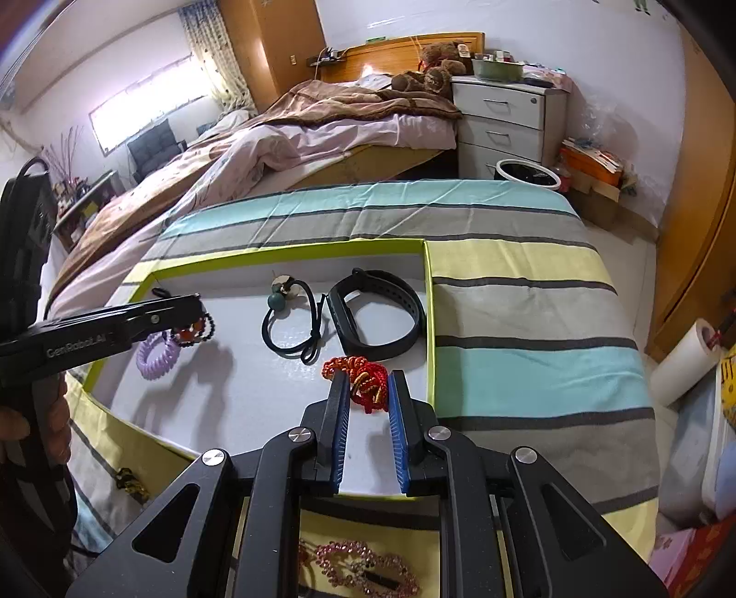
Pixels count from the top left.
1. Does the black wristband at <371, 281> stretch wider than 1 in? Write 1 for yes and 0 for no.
1
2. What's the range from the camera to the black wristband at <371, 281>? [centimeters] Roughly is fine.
19 cm from the camera.
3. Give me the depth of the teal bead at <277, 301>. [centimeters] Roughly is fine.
It's about 20 cm away.
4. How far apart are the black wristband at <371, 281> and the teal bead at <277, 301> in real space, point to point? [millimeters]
Just about 70 mm.
